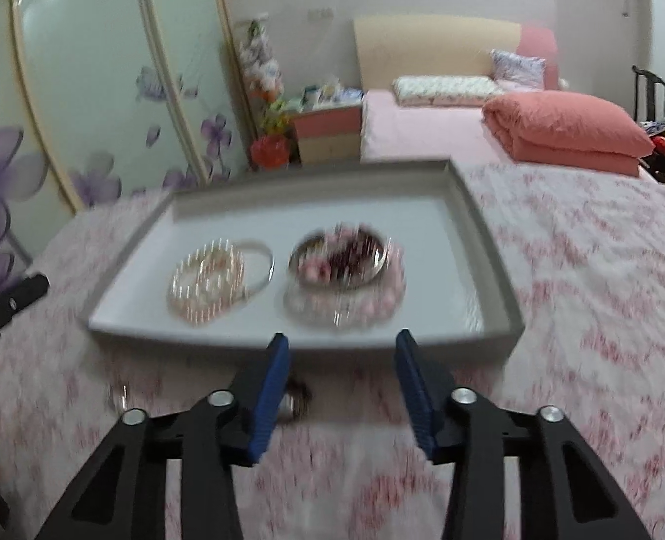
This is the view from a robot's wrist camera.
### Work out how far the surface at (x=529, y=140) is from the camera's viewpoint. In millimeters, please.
about 840 millimeters

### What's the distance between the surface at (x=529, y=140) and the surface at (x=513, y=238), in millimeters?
about 925 millimeters

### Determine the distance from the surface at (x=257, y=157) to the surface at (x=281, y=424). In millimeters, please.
about 1975 millimeters

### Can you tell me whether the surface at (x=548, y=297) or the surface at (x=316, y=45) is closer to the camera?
the surface at (x=548, y=297)

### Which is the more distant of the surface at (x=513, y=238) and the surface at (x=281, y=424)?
the surface at (x=513, y=238)

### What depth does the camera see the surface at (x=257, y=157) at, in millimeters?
about 1881 millimeters

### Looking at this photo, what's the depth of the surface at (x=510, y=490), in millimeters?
about 100 millimeters

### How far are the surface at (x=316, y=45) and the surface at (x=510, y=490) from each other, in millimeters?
about 2294 millimeters

